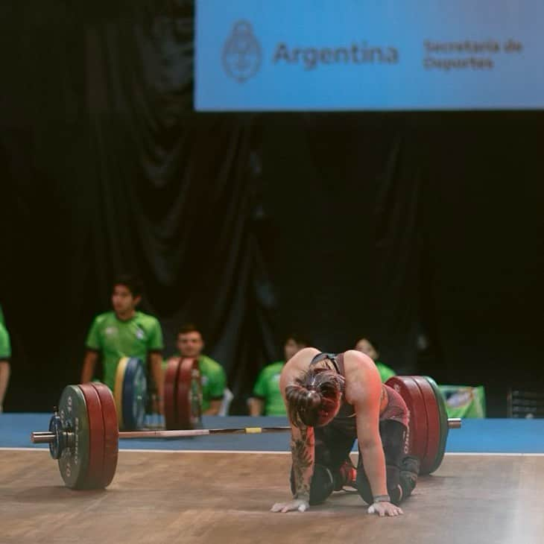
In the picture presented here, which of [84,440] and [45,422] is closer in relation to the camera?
[84,440]

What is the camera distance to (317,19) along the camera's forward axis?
18062mm

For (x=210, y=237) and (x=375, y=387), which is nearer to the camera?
(x=375, y=387)

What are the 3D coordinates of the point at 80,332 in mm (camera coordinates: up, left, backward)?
(-469, 1477, -19578)

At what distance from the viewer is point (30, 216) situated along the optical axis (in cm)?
1956

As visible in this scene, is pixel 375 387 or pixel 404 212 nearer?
pixel 375 387

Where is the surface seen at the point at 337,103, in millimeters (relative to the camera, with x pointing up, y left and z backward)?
(1203, -465, -18062)

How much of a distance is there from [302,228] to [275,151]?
0.61 m

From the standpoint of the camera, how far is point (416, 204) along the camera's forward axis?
18641 mm

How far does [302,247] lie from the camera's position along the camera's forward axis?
751 inches

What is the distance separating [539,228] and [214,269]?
8.16ft

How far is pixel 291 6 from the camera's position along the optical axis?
18125 mm

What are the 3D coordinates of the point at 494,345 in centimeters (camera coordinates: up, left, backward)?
(-55, -165, -1883)

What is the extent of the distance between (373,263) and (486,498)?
7.59 m

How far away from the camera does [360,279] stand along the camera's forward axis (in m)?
18.9

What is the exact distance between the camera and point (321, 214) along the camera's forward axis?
62.3ft

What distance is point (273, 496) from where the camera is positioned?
37.6 ft

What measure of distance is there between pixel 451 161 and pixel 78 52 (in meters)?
3.00

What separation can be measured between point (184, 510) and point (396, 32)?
778 cm

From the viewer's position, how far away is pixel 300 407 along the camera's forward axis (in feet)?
32.0

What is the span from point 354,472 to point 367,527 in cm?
170
